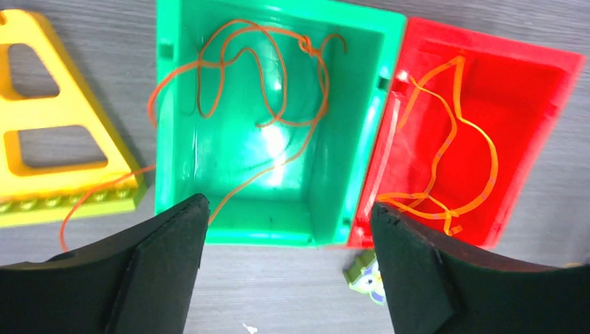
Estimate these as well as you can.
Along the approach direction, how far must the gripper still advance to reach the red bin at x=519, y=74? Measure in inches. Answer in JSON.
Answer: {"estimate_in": 3.7}
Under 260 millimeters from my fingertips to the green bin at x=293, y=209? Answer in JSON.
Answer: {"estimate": true}
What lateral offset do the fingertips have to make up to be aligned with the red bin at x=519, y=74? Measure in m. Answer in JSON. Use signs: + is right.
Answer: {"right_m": 0.155}
